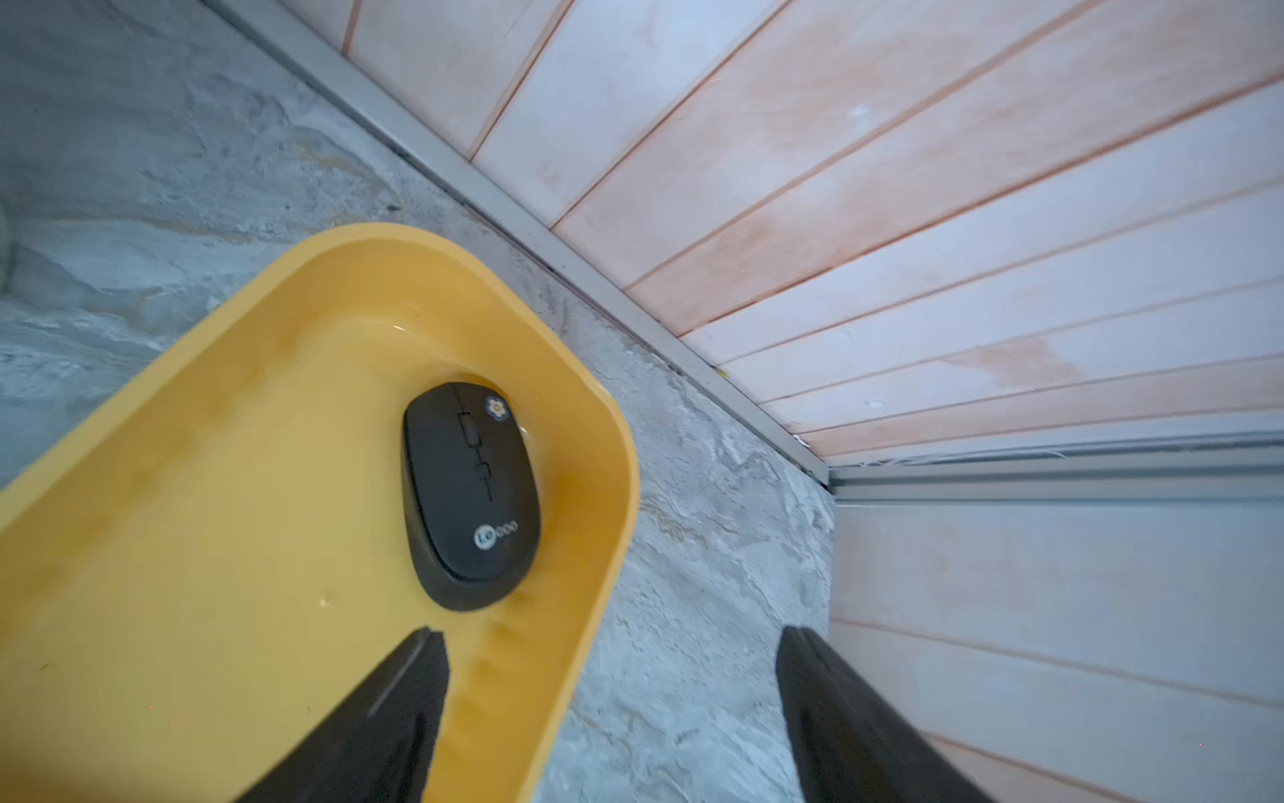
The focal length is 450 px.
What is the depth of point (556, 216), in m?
0.302
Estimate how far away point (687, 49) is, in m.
0.200
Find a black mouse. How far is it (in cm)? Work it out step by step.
Position in the image: (470, 494)
Opposite edges: (404, 505), (535, 485)
Size in the image = √((535 − 404)² + (505 − 485)²) = 133 px
Real size ≈ 5.7 cm
Distance from the camera = focal length × real size / size in the image = 450 × 5.7 / 133 = 19.3 cm
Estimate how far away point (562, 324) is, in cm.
28.3
